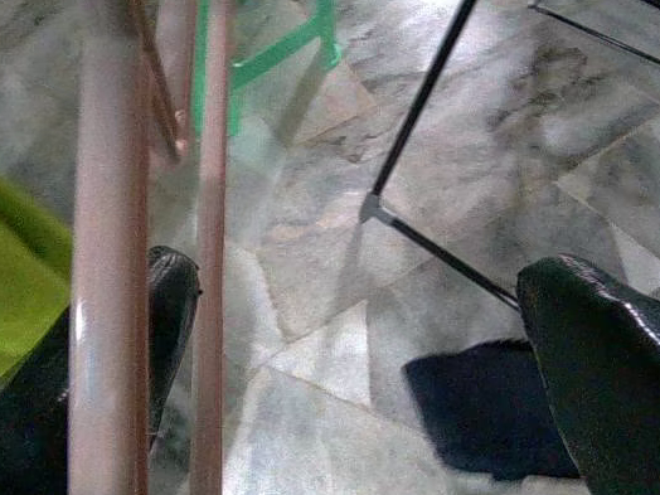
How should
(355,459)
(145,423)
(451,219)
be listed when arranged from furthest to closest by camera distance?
(451,219) > (355,459) > (145,423)

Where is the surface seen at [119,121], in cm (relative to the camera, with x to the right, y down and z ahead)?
(-3.0, -1.8, 7.0)

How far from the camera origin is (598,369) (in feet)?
0.246

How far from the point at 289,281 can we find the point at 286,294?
0.019 meters

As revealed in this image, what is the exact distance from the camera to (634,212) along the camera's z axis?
791 mm

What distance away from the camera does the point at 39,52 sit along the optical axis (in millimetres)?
858

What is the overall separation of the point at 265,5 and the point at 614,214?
0.688 meters

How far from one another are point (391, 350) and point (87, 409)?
25.95 inches

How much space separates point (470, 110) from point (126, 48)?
2.785 feet

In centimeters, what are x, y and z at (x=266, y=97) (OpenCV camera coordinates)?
(-10.7, -25.0, 84.3)

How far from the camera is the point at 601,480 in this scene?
0.075 metres

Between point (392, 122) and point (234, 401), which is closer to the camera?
point (234, 401)

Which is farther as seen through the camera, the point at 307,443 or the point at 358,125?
the point at 358,125

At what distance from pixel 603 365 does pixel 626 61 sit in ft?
3.339

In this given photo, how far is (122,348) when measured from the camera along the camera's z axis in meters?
0.060

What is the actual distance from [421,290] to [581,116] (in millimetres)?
425

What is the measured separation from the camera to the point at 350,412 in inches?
26.23

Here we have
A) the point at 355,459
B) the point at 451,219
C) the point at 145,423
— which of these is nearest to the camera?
the point at 145,423

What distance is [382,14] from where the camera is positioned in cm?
92.3

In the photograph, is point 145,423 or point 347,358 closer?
point 145,423

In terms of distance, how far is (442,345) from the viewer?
69.8cm

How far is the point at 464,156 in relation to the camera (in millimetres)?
818

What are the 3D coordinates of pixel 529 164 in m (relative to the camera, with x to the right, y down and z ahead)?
(0.318, -0.133, 0.819)
